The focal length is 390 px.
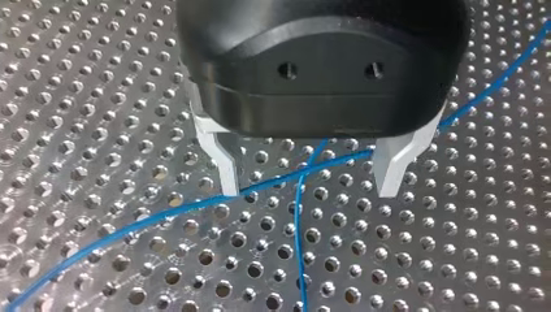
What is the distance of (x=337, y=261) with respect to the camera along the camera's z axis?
0.232m

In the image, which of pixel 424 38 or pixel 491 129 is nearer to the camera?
pixel 424 38

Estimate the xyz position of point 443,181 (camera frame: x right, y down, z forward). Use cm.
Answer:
(11.1, 0.9, 26.8)

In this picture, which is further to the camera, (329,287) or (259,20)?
(329,287)

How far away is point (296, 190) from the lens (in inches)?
9.71

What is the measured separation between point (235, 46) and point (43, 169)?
0.202 m

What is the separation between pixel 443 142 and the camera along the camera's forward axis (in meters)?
0.282

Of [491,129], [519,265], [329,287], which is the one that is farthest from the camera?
[491,129]

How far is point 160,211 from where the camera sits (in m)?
0.229

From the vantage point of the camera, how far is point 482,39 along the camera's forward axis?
1.101 feet

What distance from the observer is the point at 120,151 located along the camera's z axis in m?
0.241

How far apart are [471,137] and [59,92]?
28.3 cm

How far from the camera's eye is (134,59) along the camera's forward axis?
0.273 meters

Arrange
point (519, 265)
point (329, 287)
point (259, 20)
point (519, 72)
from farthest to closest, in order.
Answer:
point (519, 72) > point (519, 265) > point (329, 287) > point (259, 20)

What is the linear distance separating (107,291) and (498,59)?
335 mm

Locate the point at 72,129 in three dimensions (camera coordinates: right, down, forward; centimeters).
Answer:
(-12.7, -2.4, 24.3)

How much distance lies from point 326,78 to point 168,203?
17.4 centimetres

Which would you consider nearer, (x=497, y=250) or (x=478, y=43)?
(x=497, y=250)

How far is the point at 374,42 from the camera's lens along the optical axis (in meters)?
0.072

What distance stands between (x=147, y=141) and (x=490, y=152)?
0.237m

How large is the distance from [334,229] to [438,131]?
113mm

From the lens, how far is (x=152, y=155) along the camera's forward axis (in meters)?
0.243

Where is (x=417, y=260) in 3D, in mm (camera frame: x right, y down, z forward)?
(84, 56, 240)
